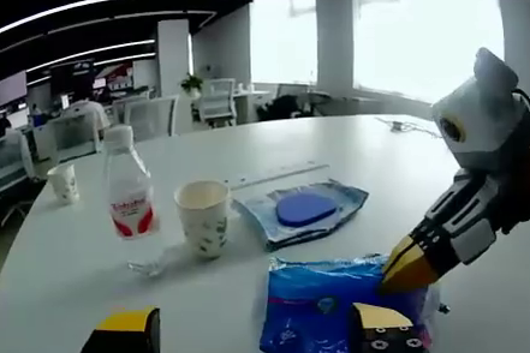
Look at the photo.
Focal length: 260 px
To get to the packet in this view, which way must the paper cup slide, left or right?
Right
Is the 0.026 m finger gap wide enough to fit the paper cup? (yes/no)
No
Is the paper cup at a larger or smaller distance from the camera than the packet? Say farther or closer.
Farther
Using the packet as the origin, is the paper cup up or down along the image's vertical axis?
Up
